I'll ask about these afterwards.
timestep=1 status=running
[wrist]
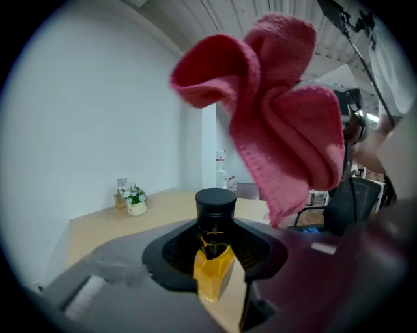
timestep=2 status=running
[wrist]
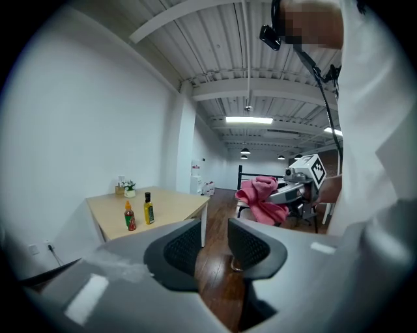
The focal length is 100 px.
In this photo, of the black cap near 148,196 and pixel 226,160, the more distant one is pixel 226,160.
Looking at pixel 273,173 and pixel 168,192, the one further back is pixel 273,173.
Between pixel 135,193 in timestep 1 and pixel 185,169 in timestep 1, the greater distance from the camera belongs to pixel 185,169 in timestep 1.
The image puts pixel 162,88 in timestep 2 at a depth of 1.37 m.
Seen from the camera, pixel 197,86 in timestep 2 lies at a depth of 1.76 m.
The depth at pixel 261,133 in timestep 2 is 3.86 m.
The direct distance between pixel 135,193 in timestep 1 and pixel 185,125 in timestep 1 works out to 1.04 m.
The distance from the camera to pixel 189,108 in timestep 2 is 1.83 m.
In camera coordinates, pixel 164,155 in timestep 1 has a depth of 0.98 m.
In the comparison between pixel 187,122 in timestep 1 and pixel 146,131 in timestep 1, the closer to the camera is pixel 146,131 in timestep 1.
